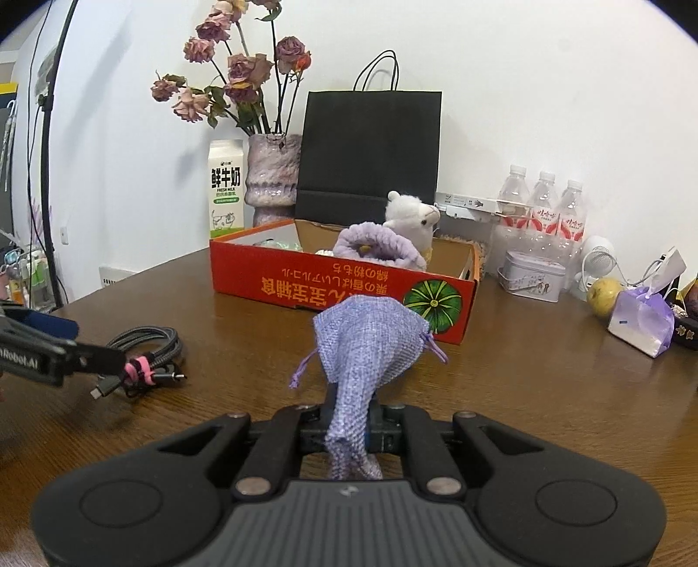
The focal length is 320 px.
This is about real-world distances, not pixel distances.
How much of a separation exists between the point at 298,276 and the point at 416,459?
0.313m

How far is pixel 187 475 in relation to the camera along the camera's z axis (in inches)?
2.14

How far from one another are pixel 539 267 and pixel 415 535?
1.790ft

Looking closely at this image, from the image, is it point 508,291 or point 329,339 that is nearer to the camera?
point 329,339

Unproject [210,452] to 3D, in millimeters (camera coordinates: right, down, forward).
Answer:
(-32, 32, 65)

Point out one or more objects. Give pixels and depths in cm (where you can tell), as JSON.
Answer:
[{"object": "lilac drawstring pouch", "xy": [369, 344], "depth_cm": 13.5}, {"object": "lilac packet", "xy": [641, 322]}, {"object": "white plush toy", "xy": [412, 214], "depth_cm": 35.0}, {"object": "yellow fruit", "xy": [603, 297], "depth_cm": 41.3}, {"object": "small tin", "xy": [529, 274], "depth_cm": 48.6}, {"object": "black paper bag", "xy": [371, 148], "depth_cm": 51.5}]

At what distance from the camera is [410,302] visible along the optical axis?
327 millimetres

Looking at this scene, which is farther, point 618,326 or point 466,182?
point 466,182

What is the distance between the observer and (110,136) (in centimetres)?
79.9

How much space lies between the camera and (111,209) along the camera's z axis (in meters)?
0.911

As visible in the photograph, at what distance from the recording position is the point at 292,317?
36.4 centimetres

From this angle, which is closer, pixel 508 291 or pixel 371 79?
pixel 508 291

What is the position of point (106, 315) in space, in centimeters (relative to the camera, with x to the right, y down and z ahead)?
(-31.7, 0.2, 33.3)

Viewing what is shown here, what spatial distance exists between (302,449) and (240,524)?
48mm

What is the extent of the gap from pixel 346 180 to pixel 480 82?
0.358 meters

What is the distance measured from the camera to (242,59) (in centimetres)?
40.6

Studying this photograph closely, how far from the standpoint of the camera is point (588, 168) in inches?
19.06

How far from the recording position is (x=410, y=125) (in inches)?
18.72
